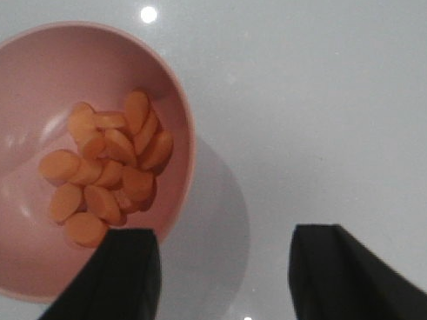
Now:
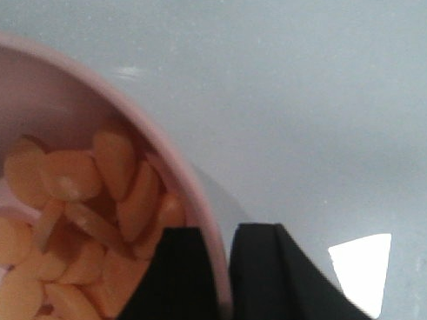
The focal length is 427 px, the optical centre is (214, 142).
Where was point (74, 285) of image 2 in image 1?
[111, 183]
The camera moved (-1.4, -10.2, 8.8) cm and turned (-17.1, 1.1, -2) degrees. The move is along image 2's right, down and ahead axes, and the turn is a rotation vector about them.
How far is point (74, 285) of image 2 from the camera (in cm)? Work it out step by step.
Match in image 1: (111, 183)
Lens distortion: small
Corrected for the turn = (111, 183) rotated by (17.1, -1.1, 2) degrees = (101, 50)
Shift in y = 50 - 285 = -235 px
Pixels from centre = 50 - 142 = -92 px
Depth = (focal length * move down - pixels from centre * move ahead) / shift = (427 * (-10.2) - (-92) * 8.8) / (-235) = (-4355.4 - (-809.6)) / (-235) = -3545.8 / (-235) = 15.1 cm
